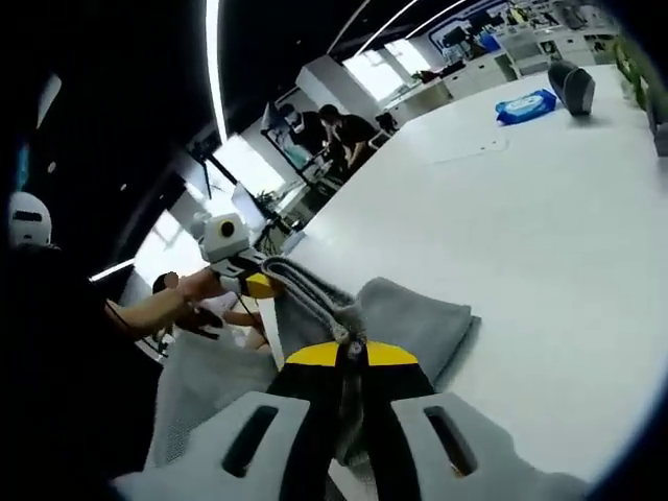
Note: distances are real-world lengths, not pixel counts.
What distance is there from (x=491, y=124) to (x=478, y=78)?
2.163 metres

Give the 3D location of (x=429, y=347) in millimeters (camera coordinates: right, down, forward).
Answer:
(80, 99, 184)

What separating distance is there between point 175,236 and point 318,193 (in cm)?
362.0

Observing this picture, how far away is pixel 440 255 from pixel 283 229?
3.294 ft

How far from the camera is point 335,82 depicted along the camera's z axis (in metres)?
3.531

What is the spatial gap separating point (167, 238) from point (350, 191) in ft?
15.582

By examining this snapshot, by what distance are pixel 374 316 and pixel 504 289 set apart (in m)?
0.163

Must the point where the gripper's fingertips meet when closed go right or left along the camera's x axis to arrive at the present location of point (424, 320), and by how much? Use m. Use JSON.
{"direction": "right", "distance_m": 0.072}

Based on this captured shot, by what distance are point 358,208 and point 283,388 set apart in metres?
0.602

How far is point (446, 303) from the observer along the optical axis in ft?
0.688

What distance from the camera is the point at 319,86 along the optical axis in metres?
3.511

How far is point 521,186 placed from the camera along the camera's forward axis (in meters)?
0.238

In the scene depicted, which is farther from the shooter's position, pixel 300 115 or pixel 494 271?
pixel 300 115

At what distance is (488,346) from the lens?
0.499 ft

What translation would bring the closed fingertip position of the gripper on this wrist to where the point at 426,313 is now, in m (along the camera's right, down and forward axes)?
(0.075, 0.021, 0.090)

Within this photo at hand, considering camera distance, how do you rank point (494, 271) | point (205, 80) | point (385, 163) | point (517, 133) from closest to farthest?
point (494, 271) < point (517, 133) < point (385, 163) < point (205, 80)

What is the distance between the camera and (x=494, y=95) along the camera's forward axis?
0.527 m

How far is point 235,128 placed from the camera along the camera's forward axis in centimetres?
392.7

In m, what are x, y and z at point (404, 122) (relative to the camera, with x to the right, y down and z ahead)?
(0.901, -1.852, 2.945)

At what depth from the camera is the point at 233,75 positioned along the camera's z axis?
2.319 metres

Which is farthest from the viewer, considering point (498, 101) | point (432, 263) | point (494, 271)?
point (498, 101)

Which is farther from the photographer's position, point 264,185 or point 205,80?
point 264,185

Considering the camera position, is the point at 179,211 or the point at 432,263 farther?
the point at 179,211

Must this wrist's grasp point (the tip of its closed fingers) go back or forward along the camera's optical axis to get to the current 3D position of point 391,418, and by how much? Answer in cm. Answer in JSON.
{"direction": "back", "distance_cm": 8.1}

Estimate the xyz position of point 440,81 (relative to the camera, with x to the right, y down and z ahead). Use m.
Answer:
(1.182, -2.003, 2.005)

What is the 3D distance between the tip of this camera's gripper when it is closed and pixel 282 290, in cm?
13.4

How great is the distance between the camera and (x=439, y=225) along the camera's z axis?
1.063ft
